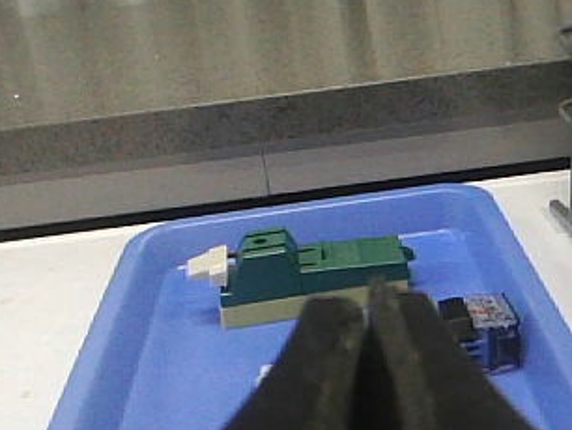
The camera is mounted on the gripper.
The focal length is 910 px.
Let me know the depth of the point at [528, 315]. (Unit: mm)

497 mm from the camera.

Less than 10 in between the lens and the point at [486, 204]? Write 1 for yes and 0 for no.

0

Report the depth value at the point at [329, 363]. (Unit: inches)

About 4 in.

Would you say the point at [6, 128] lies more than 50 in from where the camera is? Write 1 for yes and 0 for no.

0

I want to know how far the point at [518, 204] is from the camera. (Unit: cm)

Maybe 70 cm.

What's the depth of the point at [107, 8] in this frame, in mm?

1228 mm from the camera.

